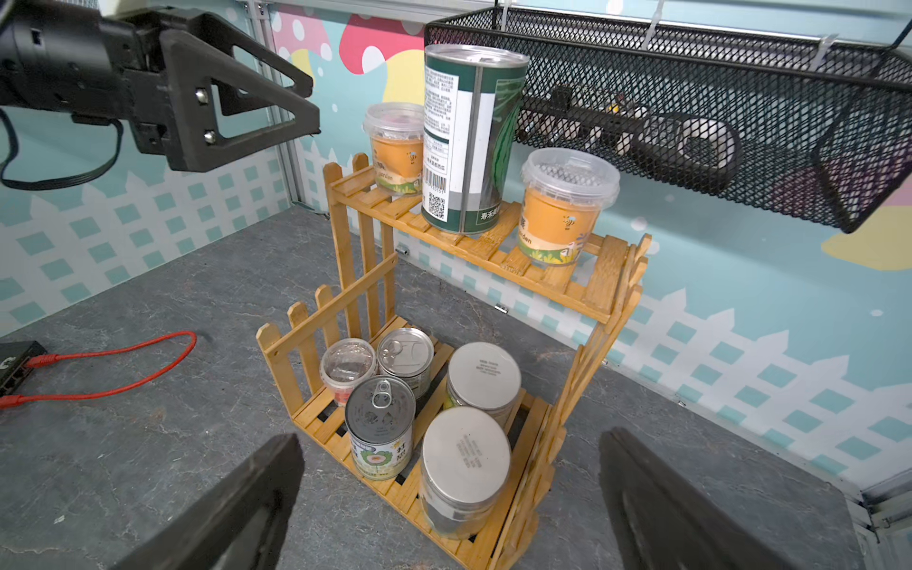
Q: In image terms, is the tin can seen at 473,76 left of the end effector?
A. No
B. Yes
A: A
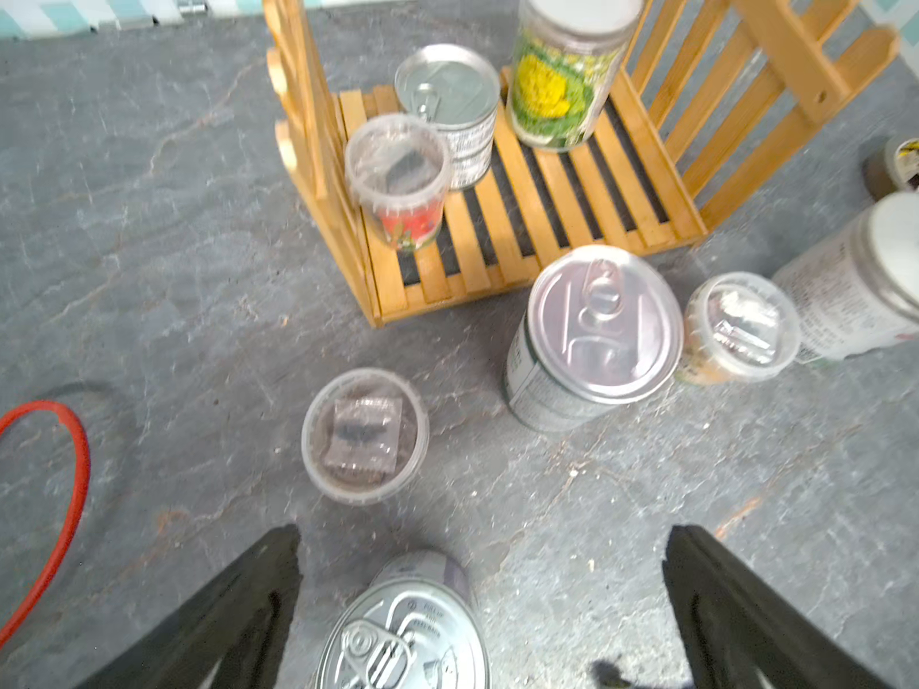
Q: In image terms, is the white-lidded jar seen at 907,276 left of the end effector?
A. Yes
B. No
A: B
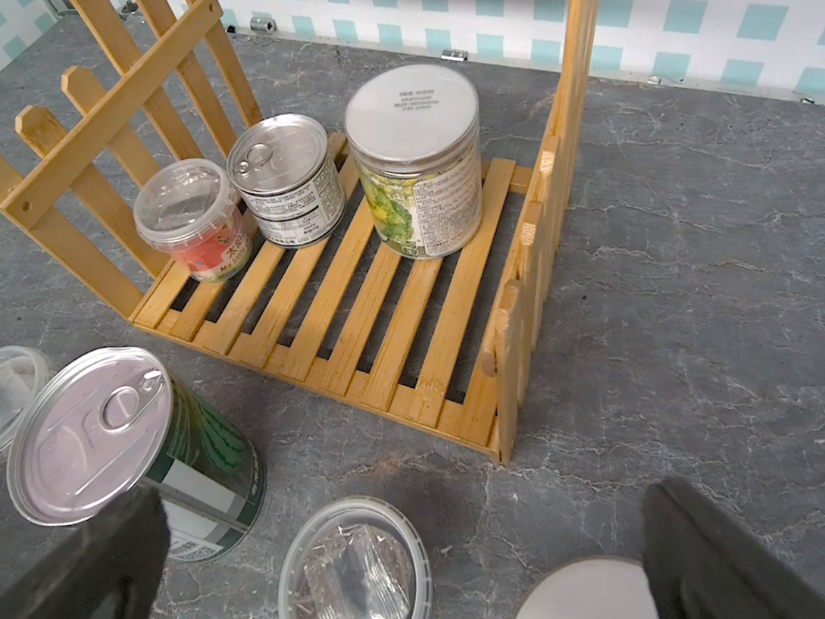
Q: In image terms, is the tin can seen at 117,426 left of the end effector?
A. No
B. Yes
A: B
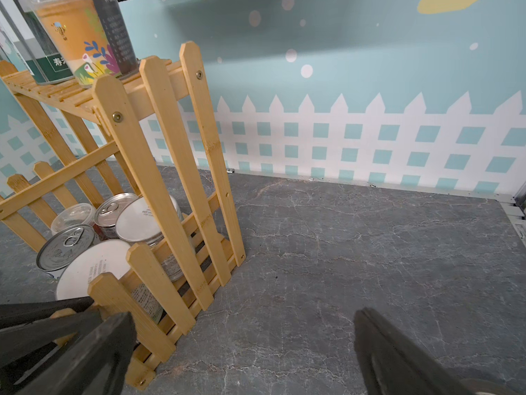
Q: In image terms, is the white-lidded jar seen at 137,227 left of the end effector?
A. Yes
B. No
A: A
